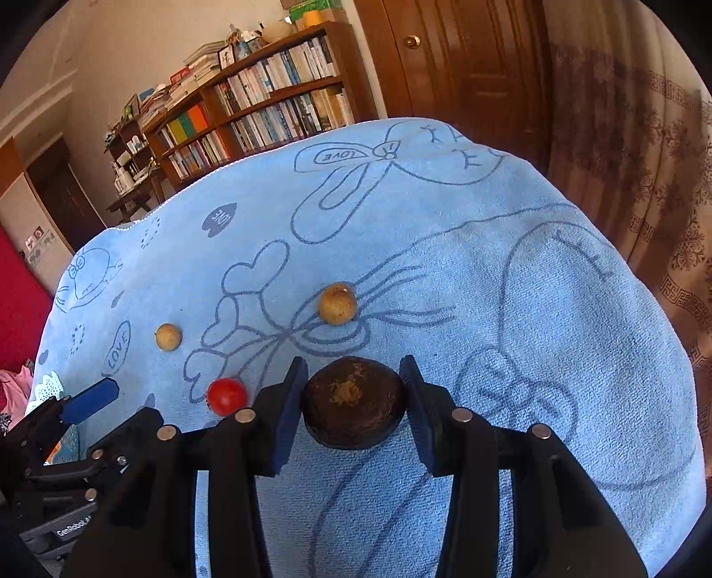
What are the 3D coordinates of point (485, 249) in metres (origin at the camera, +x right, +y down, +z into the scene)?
(0.098, -0.032, 0.184)

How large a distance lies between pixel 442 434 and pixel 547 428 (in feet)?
0.117

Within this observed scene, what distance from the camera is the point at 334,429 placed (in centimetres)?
9.3

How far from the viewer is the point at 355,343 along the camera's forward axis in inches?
6.91

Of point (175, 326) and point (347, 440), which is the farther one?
point (175, 326)

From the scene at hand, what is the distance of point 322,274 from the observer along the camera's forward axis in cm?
22.4

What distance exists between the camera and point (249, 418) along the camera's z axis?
0.074m

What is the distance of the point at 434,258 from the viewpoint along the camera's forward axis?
0.655 ft

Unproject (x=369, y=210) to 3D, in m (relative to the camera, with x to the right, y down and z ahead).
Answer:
(0.016, -0.081, 0.260)

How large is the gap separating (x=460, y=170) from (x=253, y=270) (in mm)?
240

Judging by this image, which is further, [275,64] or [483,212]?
[275,64]

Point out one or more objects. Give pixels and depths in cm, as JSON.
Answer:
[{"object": "dark brown round fruit", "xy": [354, 407], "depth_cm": 9.5}, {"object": "blue towel", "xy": [534, 311], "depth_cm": 13.9}]

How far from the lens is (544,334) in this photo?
0.129m

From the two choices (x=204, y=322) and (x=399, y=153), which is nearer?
(x=204, y=322)

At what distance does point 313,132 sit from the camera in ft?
3.879

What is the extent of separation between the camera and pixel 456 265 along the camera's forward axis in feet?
0.618

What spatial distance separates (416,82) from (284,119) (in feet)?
2.221

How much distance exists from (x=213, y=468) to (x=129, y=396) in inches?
9.62
